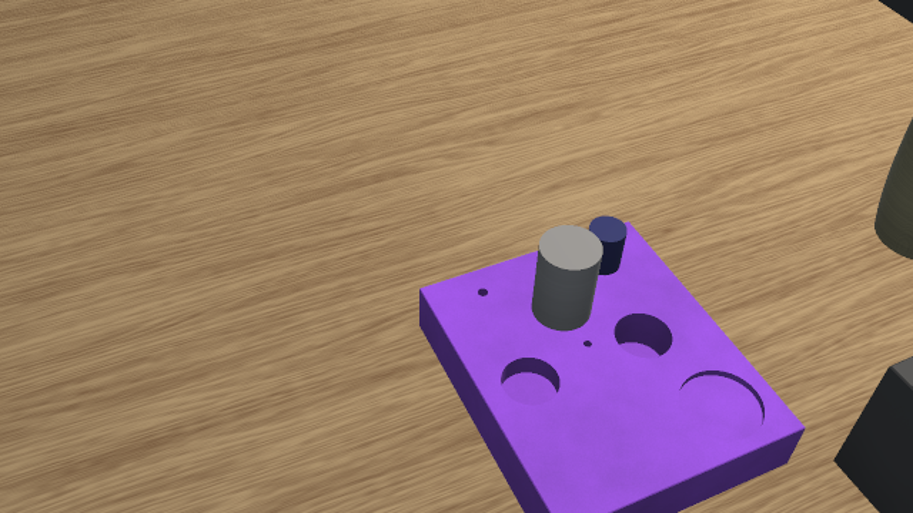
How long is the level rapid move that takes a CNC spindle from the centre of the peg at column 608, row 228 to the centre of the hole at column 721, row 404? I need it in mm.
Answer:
111
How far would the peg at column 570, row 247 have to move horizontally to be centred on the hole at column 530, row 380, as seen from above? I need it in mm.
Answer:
54
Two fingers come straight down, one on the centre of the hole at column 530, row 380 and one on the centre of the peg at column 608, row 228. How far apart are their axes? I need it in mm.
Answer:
98
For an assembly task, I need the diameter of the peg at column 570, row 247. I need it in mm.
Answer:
33
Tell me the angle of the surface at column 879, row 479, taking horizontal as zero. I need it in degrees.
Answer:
90
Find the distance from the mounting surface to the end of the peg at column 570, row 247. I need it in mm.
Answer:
48
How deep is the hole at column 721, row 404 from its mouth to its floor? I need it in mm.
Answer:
4
